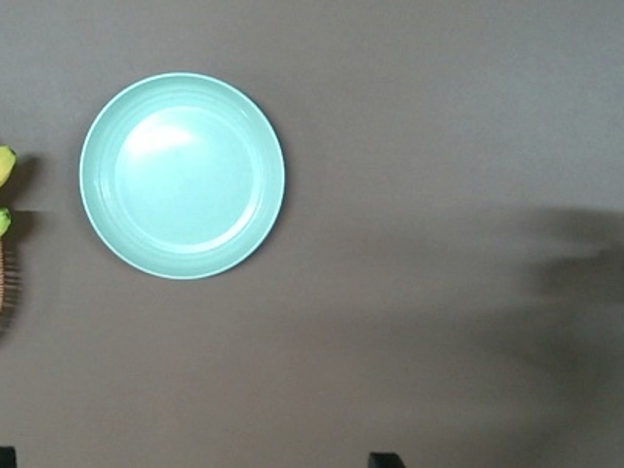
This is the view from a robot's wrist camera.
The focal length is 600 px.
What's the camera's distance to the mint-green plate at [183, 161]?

23.2 inches

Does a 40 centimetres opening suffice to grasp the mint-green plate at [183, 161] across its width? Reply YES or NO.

YES

